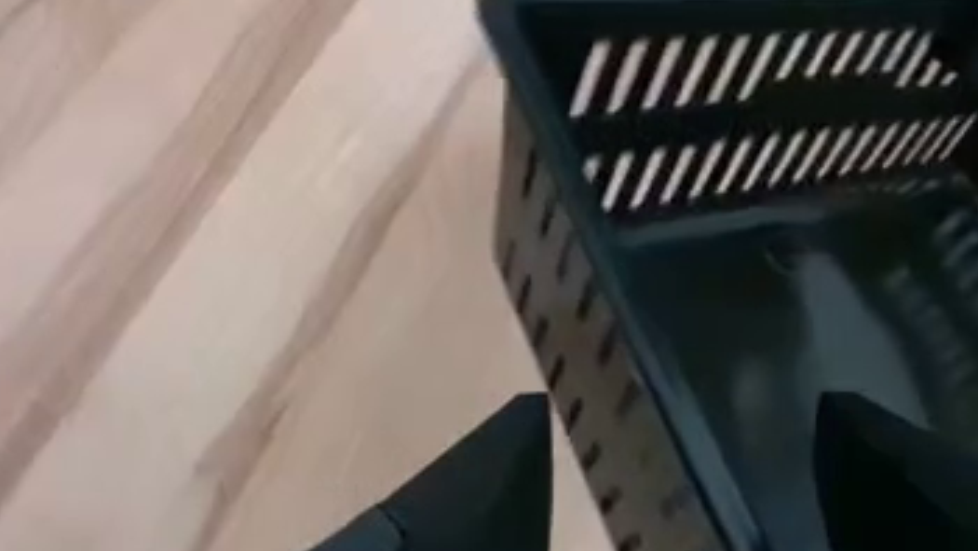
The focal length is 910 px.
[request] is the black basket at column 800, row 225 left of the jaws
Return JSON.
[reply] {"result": false}
